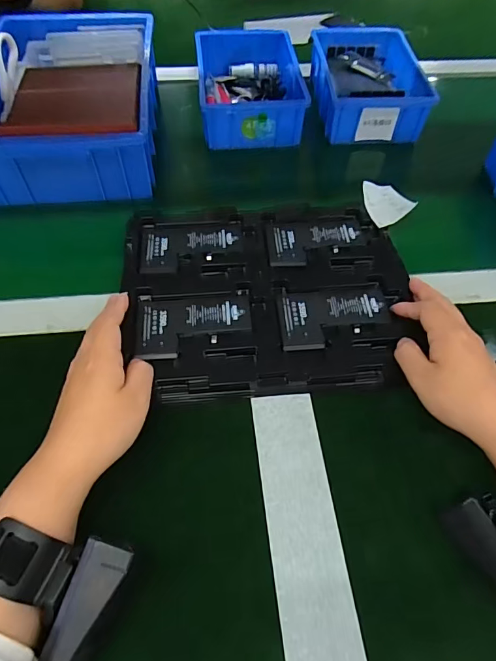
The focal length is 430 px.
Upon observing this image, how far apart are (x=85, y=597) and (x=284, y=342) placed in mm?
229

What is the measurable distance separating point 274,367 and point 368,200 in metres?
0.235

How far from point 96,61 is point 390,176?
0.414 meters

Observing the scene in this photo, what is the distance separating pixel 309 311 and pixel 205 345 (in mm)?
101

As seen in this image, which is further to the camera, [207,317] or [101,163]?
[101,163]

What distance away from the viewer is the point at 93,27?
58.6 centimetres

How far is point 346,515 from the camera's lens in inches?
12.38

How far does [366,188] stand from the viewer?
47.1 centimetres

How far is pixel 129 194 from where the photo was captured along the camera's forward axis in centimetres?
49.3

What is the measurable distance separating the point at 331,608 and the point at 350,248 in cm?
31.7

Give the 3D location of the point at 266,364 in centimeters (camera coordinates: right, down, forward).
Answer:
(1.6, 2.8, 36.1)

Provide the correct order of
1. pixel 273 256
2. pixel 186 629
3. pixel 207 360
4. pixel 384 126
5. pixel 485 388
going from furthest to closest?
pixel 384 126 → pixel 273 256 → pixel 207 360 → pixel 485 388 → pixel 186 629

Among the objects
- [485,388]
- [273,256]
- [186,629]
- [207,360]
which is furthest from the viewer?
[273,256]

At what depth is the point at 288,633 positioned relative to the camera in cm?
27.6

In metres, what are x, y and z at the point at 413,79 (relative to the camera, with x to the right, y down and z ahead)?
(0.226, -0.342, 0.584)

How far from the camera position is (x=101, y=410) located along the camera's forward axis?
0.292 m

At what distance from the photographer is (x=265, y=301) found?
0.399m

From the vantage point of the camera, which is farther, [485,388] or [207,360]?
[207,360]

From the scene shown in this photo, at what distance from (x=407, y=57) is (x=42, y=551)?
27.90 inches

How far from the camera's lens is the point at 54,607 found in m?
0.247

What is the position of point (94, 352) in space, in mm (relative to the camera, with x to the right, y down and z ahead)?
(-113, 16, 316)

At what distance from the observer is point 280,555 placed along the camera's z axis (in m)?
0.300
